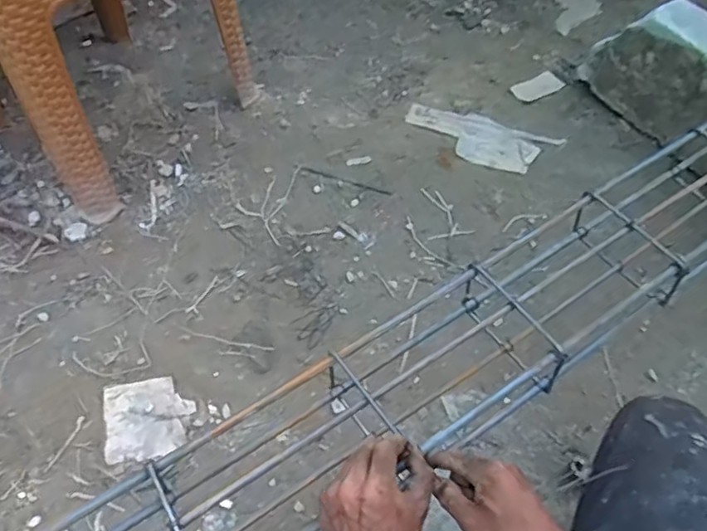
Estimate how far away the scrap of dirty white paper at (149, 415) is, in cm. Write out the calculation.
Edge pixels: (102, 410), (196, 410)
Physical size ≈ 13.2 cm
Apparent size = 196 − 102 = 94 px
Focal length ≈ 620 px
Depth = focal length × physical size ÷ apparent size = 620 × 13.2 ÷ 94 = 87.1 cm
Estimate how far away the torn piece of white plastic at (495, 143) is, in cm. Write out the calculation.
Edge pixels: (412, 104), (559, 146)
Physical size ≈ 29.5 cm
Apparent size = √((559 − 412)² + (146 − 104)²) = 153 px
Depth = focal length × physical size ÷ apparent size = 620 × 29.5 ÷ 153 = 119.5 cm
